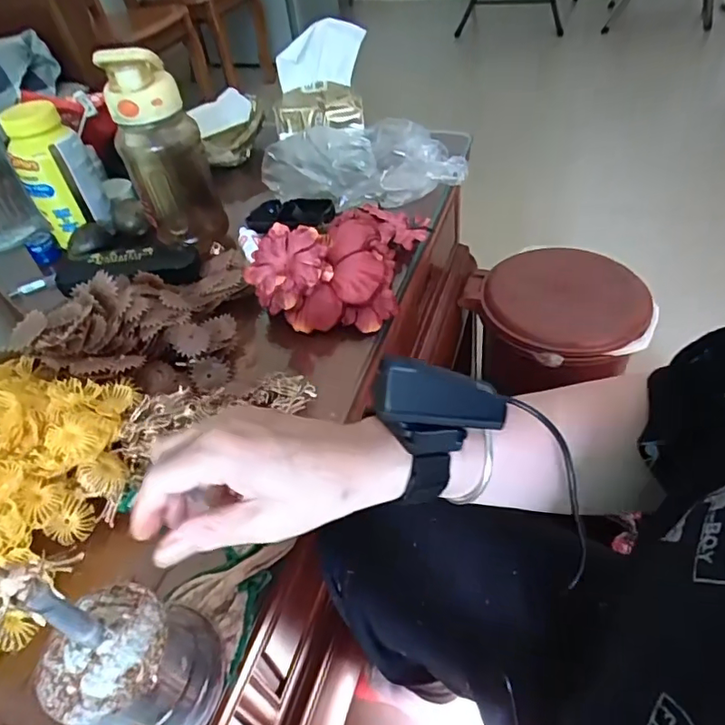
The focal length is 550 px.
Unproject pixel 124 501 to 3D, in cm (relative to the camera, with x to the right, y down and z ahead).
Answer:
(-17.9, 10.5, 41.8)

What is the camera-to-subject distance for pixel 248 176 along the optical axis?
0.859m

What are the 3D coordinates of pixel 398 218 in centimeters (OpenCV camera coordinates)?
(4.2, -16.7, 64.2)

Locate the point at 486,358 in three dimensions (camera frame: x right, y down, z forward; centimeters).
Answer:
(18.8, -0.6, 83.1)

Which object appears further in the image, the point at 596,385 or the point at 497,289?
the point at 497,289

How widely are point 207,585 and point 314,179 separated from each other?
0.465 m

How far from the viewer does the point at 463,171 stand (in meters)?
0.662

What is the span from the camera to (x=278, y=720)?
0.469 m

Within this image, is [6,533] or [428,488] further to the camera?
[6,533]

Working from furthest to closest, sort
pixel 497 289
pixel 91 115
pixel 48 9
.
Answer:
pixel 48 9 > pixel 497 289 > pixel 91 115

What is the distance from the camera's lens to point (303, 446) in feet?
0.942

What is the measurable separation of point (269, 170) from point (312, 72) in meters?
0.191

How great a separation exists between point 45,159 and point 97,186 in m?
0.071

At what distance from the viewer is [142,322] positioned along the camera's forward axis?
490 mm

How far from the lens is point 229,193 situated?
2.870ft

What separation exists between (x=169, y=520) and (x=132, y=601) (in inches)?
1.78

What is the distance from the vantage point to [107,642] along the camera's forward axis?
0.284m

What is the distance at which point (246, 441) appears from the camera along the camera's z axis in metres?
0.278

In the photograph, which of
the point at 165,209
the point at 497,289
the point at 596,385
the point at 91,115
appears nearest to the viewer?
the point at 596,385

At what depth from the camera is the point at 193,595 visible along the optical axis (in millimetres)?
365

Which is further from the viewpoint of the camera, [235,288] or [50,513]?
[235,288]

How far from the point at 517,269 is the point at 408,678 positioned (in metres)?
0.628

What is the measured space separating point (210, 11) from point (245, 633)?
8.615 ft
